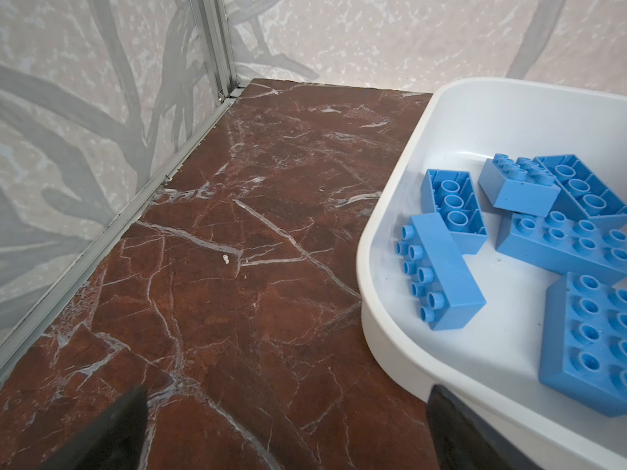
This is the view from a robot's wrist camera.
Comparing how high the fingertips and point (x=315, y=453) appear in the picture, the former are higher.
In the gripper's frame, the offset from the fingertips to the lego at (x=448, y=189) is 13.1 cm right, 2.3 cm up and 15.4 cm forward.
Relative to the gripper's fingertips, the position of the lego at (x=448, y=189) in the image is higher.
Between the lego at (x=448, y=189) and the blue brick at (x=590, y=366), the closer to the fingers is the blue brick.
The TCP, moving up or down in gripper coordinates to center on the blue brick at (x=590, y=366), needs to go 2.8 cm down.
